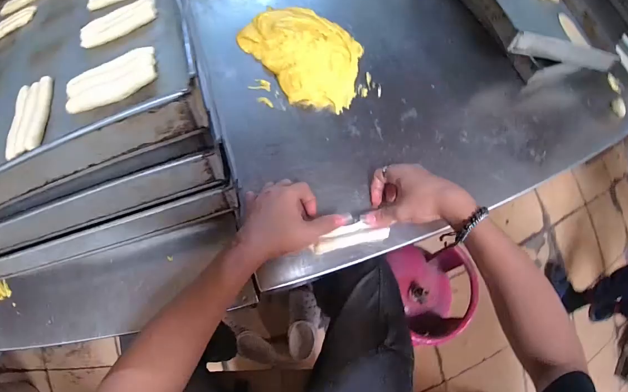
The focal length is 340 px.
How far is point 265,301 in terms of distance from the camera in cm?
118.2

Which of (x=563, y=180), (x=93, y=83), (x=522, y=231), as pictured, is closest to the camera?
(x=93, y=83)

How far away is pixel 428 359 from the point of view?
1.177 meters

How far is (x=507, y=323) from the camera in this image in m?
0.300

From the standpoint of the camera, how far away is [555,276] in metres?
1.302

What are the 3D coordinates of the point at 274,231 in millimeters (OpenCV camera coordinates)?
(-40, 36, 343)

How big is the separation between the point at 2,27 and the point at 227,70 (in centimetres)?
43.5

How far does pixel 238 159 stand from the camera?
44.7 centimetres

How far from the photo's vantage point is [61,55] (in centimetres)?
31.9

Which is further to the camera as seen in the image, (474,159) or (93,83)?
(474,159)

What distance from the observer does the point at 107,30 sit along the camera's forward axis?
30.8 centimetres

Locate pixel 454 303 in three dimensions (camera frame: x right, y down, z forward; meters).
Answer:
(0.403, 0.302, 0.874)

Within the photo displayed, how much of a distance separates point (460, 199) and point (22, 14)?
72.5cm

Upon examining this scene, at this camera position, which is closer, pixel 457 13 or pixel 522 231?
pixel 457 13

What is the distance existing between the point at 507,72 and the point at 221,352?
96.7cm

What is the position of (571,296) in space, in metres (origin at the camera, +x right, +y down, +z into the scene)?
(1.281, 0.492, 1.259)

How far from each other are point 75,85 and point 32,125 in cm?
6.2

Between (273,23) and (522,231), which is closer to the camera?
(273,23)

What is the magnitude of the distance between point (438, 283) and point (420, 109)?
511 millimetres

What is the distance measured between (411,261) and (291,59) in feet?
1.897

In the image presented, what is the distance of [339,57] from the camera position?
520mm

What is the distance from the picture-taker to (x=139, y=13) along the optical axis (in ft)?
1.038

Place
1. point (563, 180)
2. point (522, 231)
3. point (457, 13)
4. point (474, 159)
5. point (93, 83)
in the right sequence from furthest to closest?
point (563, 180)
point (522, 231)
point (457, 13)
point (474, 159)
point (93, 83)
